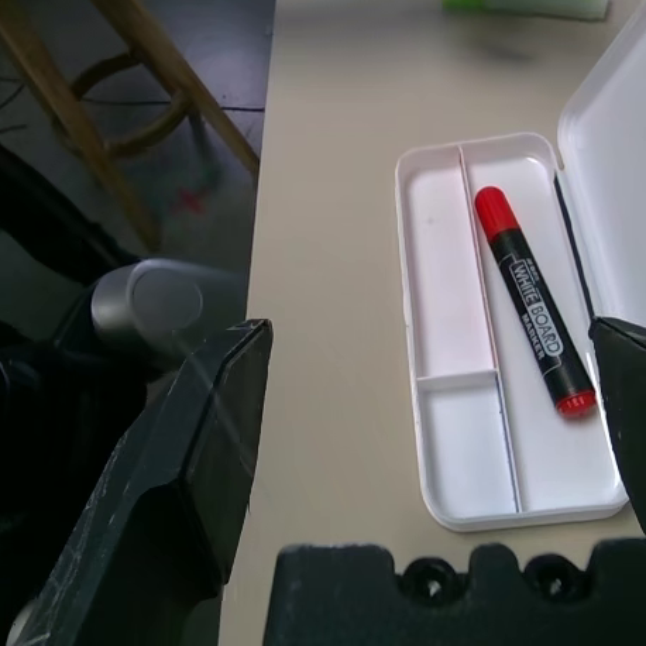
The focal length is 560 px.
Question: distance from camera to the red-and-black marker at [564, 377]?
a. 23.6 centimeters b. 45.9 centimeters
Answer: a

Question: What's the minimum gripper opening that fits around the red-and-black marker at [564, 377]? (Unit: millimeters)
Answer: 16 millimeters

